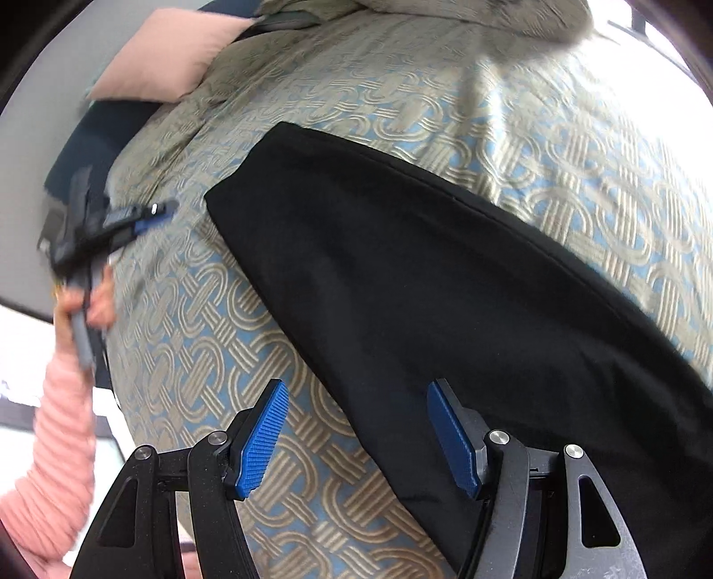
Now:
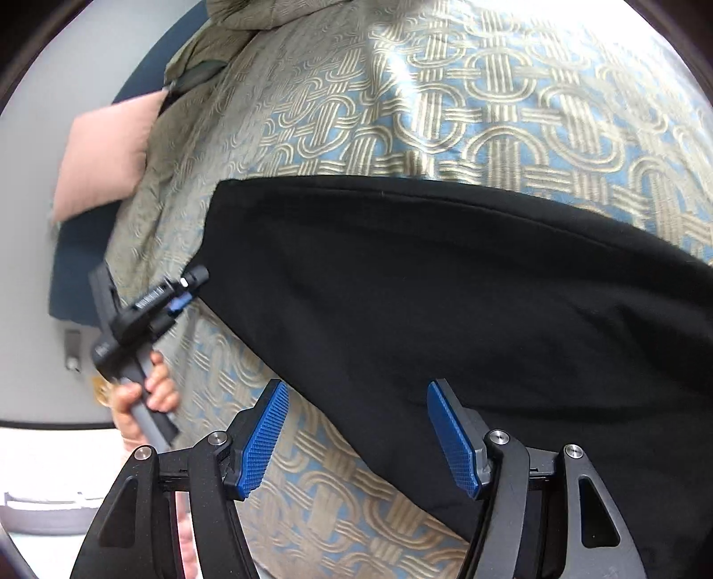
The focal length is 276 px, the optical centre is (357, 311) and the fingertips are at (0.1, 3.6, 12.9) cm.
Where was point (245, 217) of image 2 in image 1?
[298, 163]
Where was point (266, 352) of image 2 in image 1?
[273, 296]
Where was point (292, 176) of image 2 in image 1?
[364, 146]
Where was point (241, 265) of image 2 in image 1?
[276, 206]
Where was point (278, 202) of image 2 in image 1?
[341, 164]
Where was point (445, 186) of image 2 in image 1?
[508, 216]
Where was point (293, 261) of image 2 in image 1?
[337, 221]
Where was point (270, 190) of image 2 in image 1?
[336, 149]
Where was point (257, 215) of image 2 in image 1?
[312, 166]
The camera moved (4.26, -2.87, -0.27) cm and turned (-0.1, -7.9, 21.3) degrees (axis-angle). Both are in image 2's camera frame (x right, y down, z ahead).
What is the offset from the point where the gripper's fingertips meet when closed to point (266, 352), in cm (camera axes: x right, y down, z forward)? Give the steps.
In image 1: (273, 296)
Lens distortion: small
Without the rotation = (273, 296) rotated by (0.1, 7.9, -21.3) degrees = (313, 320)
Shift in x = 313 - 266 = 47 px
Pixels from centre = 313 - 357 = -44 px
Depth = (focal length * move right - pixels from centre * move ahead) / shift = (276 * 4.26 - (-44) * (-0.27)) / 47 = (1175.76 - 11.88) / 47 = 1163.88 / 47 = 24.8 cm
Right of the camera ≈ -8.6 cm
Down from the camera ≈ 3.8 cm
From the fingertips = (right, down, depth) - fingertips = (-8.6, 3.8, 24.8) - (0.1, 3.6, 12.9) = (-8.7, 0.2, 11.9) cm
Between the fingers? no
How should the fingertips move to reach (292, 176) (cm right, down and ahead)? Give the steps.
In image 1: (364, 146)
Lens distortion: noticeable, but triangulation still works here
Without the rotation = (364, 146) rotated by (0.1, 7.9, -21.3) degrees = (341, 147)
Shift in x = 341 - 292 = 49 px
Pixels from centre = 341 - 357 = -16 px
Depth = (focal length * move right - pixels from centre * move ahead) / shift = (276 * 4.26 - (-16) * (-0.27)) / 49 = (1175.76 - 4.32) / 49 = 1171.44 / 49 = 23.9 cm
Right of the camera ≈ -6.2 cm
Down from the camera ≈ -13.1 cm
From the fingertips = (right, down, depth) - fingertips = (-6.2, -13.1, 23.9) - (0.1, 3.6, 12.9) = (-6.3, -16.7, 11.0) cm
Between the fingers? no
